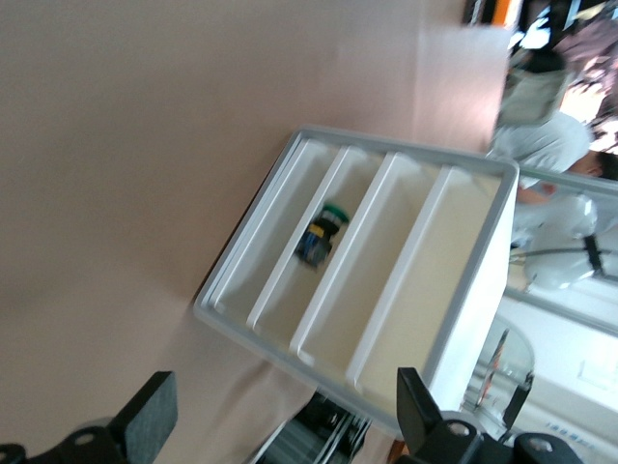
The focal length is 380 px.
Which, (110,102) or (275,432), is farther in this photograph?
(275,432)

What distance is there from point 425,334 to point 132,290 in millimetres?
299

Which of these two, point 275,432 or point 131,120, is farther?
point 275,432

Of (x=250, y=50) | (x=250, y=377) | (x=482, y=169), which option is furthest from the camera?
(x=250, y=377)

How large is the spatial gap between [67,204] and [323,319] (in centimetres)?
26.3

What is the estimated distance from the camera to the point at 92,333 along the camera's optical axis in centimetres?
37.0

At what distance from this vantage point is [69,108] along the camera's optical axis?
0.969ft

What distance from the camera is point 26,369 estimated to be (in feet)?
1.085

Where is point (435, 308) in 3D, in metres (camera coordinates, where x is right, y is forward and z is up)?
(0.116, 0.349, -0.068)

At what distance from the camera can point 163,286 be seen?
42.4cm

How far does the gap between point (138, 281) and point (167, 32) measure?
24.6cm

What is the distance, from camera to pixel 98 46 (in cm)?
29.9

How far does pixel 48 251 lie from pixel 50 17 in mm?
181

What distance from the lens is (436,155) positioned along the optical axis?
411 mm

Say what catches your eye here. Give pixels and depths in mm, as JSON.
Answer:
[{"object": "green-capped button", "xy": [319, 235], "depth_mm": 445}]

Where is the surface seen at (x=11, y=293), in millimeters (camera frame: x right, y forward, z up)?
(-246, 303, -47)

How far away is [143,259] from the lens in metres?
0.392

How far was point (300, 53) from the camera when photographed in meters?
0.482
